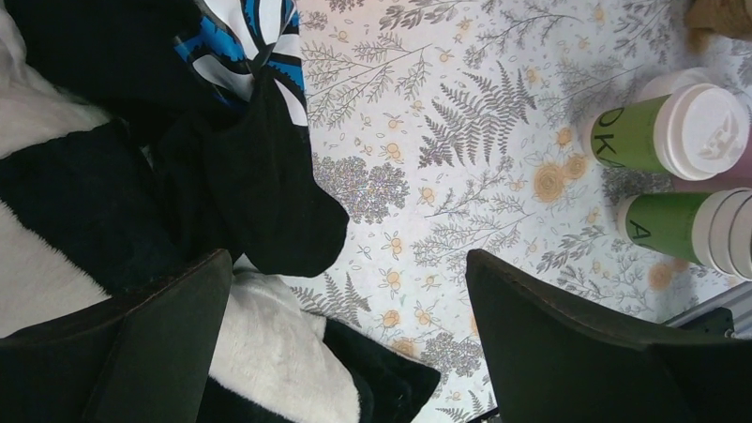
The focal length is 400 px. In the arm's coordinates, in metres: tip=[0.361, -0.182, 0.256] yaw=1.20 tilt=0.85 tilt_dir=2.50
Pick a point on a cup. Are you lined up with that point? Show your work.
Cup: at (678, 134)
Where the gripper would land if lowered vertically: (290, 215)
Gap right in the picture ≈ 0.339 m
Gap up in the picture ≈ 0.067 m
Picture right, in the arm's axes = (cos(yaw), sin(yaw)) = (cos(1.20), sin(1.20)) = (0.362, 0.932)
Picture up, in the arm's axes = (-sin(yaw), cos(yaw)) = (-0.932, 0.362)
Move = gap right · picture right + gap up · picture up = 0.339 · (0.362, 0.932) + 0.067 · (-0.932, 0.362) = (0.060, 0.340) m
Goal = tip + move = (0.361, -0.182) + (0.060, 0.340) = (0.421, 0.158) m
Distance to move = √(0.060² + 0.340²) = 0.345 m
Lined up (within 0.02 m)? 0.345 ≥ 0.02, so no
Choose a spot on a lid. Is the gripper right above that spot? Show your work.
Lid: at (712, 128)
Where the gripper would land if lowered vertically: (290, 215)
Gap right in the picture ≈ 0.377 m
Gap up in the picture ≈ 0.074 m
Picture right, in the arm's axes = (cos(yaw), sin(yaw)) = (cos(1.20), sin(1.20)) = (0.362, 0.932)
Picture up, in the arm's axes = (-sin(yaw), cos(yaw)) = (-0.932, 0.362)
Move = gap right · picture right + gap up · picture up = 0.377 · (0.362, 0.932) + 0.074 · (-0.932, 0.362) = (0.068, 0.378) m
Goal = tip + move = (0.361, -0.182) + (0.068, 0.378) = (0.429, 0.196) m
Distance to move = √(0.068² + 0.378²) = 0.384 m
Lined up (within 0.02 m)? 0.384 ≥ 0.02, so no
